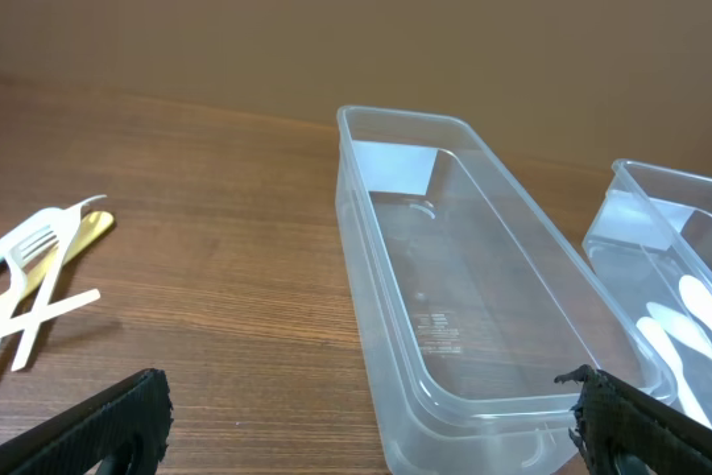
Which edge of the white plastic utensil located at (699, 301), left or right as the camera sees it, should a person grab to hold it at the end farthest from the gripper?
right
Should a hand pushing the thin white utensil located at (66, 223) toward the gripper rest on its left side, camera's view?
yes
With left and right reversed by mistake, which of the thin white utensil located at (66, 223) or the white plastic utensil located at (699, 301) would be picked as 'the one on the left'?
the white plastic utensil
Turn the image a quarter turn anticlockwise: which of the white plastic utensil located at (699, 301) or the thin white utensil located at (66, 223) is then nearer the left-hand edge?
the thin white utensil
